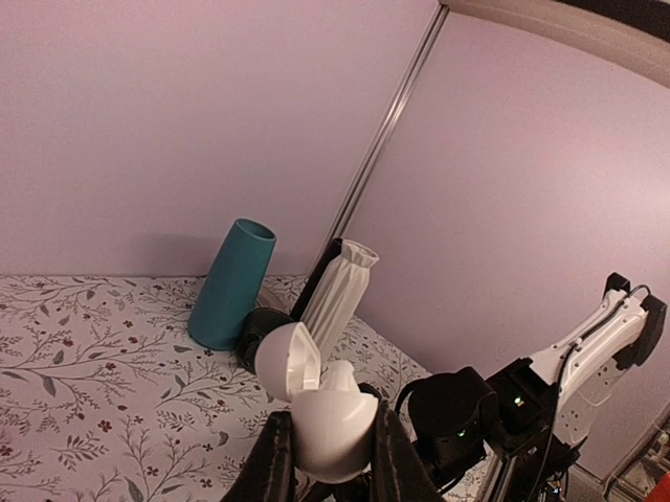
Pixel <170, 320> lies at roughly 57.4 cm from the camera.
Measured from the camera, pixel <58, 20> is 32.8 cm away.
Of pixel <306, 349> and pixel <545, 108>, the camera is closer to pixel <306, 349>.
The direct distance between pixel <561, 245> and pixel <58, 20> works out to 103.7 cm.
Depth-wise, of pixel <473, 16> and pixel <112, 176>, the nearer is pixel <112, 176>.
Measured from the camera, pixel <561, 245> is 70.7 cm away.
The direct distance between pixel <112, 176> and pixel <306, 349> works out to 56.8 cm.
